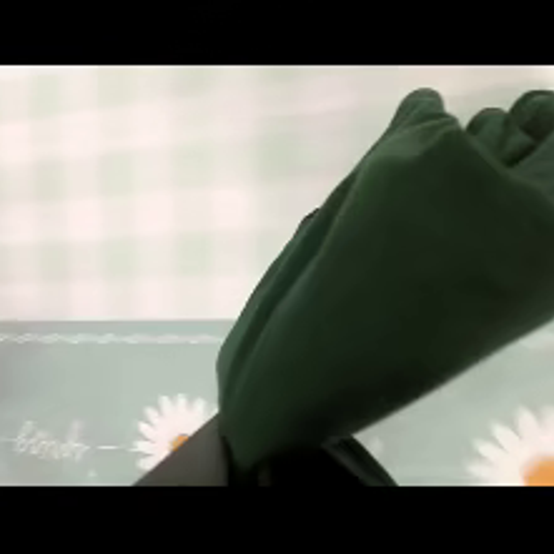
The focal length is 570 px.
Q: How far off is pixel (99, 119) from whoever took this picture?
A: I'd estimate 556 mm.
Q: Determine whether pixel (236, 149) is positioned at a distance of less than 1200 mm from the camera. Yes or no?
A: yes
Q: Checking: how far is pixel (58, 136) from my camera right now?
A: The camera is 573 mm from pixel (58, 136).
Q: In the actual world, pixel (480, 382) is how far from pixel (186, 166)?
A: My estimate is 315 mm.
Q: Guess how far pixel (186, 166) is from the lens.
A: Looks like 532 mm.
Q: Let me know the depth of pixel (134, 324).
A: Around 574 mm.
